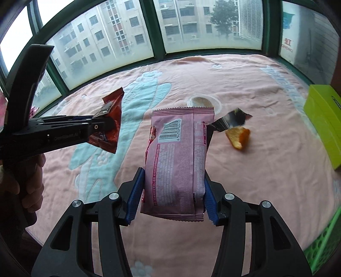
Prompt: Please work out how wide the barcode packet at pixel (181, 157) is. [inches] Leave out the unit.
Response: 2.1

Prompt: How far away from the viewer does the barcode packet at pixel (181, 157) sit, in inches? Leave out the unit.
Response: 4.4

